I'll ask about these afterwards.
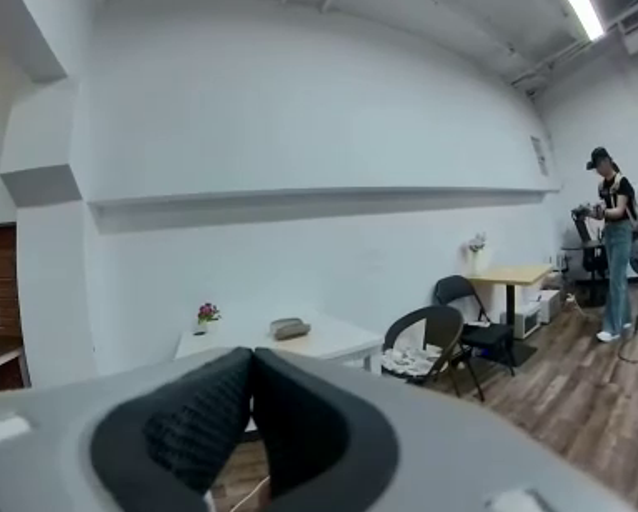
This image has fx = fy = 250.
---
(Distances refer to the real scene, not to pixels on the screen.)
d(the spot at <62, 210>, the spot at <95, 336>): 0.7 m.
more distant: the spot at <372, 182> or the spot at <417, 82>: The spot at <417, 82>.
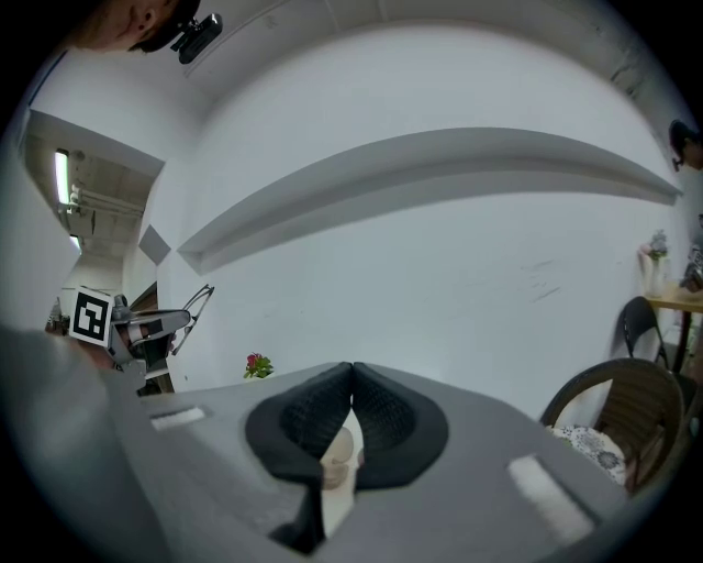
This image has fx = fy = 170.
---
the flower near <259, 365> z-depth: 0.5 m.
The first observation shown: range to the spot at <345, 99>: 1.6 m.
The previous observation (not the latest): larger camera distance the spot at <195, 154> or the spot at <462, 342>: The spot at <462, 342>.
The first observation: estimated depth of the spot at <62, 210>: 0.8 m.
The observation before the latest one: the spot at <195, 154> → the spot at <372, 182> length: 1.1 m.
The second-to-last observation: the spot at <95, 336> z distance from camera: 0.9 m.
